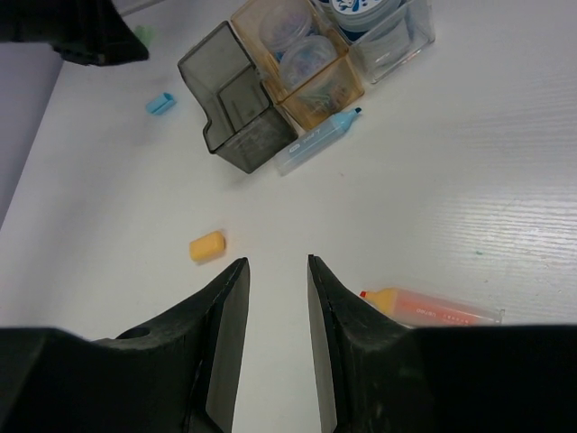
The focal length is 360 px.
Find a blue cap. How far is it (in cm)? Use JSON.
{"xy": [157, 107], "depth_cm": 50.6}
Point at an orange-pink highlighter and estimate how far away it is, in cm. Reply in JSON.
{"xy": [413, 308], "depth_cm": 27.1}
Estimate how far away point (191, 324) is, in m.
0.080
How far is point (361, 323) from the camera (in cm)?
8.0
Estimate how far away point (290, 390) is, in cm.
30.8
